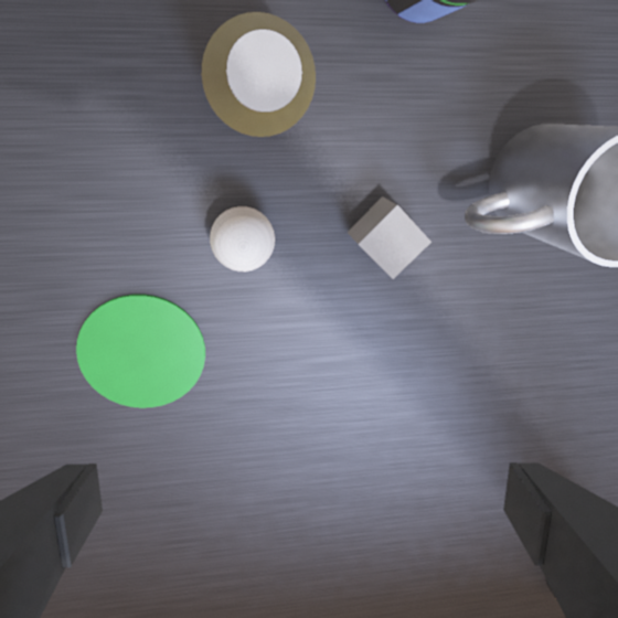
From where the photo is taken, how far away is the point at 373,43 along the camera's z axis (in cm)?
31.6

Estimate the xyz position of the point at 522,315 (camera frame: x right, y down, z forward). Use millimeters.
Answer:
(165, 5, 400)

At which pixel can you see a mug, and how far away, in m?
[551,187], 0.290 m

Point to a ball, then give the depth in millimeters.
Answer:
[242,238], 307 millimeters

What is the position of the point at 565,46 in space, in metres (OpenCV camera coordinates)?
(0.166, -0.169, 0.333)

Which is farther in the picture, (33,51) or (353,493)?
(353,493)

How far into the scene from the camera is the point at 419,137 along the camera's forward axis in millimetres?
340

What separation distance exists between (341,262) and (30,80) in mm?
218

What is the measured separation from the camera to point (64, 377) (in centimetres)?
36.4

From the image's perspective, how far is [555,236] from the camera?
0.300 metres

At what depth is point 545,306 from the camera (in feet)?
1.314

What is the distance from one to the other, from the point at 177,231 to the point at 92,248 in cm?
5.6

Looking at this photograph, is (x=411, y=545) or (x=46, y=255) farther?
(x=411, y=545)

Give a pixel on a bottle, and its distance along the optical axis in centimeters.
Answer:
[258, 74], 20.8 centimeters

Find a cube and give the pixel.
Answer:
(389, 236)

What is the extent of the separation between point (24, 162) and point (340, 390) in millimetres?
262

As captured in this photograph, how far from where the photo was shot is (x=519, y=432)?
0.441 meters

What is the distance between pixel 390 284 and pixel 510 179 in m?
0.105

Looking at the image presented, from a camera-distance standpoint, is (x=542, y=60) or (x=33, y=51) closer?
(x=33, y=51)

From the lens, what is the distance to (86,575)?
42.8cm

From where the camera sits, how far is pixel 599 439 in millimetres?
458

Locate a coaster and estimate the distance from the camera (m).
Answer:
(140, 350), 0.360 m
